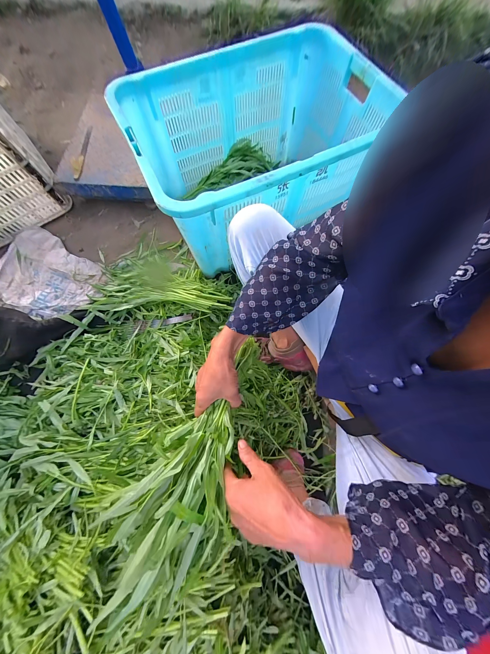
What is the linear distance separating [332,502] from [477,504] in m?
0.484

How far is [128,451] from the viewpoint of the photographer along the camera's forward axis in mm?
467

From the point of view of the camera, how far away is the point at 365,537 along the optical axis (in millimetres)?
218

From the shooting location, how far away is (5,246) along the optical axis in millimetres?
863

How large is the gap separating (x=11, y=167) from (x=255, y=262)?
951mm

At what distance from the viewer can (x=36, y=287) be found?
77.1 centimetres

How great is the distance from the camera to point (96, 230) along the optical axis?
873 millimetres

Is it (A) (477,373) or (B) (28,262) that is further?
(B) (28,262)

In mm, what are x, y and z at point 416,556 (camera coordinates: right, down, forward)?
(173, 232, 211)

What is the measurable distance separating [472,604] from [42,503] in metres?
0.744

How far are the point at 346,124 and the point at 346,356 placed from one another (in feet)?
2.778

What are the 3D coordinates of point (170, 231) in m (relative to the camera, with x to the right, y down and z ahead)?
(-0.304, -0.387, 0.848)

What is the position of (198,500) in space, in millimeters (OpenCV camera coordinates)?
(-69, 255, 307)

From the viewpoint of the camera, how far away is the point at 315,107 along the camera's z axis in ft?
2.372

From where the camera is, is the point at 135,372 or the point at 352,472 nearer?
the point at 352,472

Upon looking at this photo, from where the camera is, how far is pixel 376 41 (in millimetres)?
958

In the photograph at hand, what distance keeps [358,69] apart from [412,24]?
1.041 m

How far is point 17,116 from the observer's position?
115.0 cm

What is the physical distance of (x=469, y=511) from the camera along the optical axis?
22.0 centimetres

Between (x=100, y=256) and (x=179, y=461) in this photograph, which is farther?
(x=100, y=256)

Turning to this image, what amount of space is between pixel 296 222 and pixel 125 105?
56.8 centimetres

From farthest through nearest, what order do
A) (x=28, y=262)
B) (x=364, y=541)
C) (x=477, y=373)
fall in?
(x=28, y=262) → (x=364, y=541) → (x=477, y=373)

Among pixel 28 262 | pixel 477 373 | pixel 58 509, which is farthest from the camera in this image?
pixel 28 262
